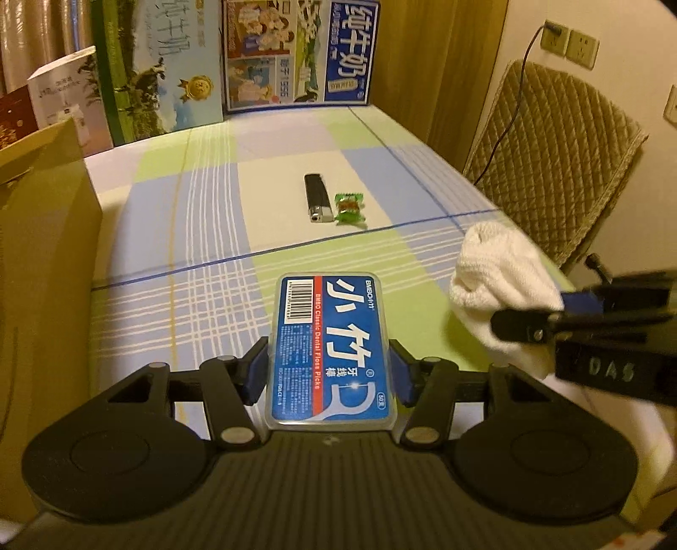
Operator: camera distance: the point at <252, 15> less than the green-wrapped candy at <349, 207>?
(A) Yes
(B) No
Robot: B
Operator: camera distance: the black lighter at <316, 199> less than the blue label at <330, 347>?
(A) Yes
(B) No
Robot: B
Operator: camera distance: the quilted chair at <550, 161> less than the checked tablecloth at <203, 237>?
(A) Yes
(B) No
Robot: B
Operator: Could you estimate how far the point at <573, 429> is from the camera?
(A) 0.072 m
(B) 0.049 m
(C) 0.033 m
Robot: B
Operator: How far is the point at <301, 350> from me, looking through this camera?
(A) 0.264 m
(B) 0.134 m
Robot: B
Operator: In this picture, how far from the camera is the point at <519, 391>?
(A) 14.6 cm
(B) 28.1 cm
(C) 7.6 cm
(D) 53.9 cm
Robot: C
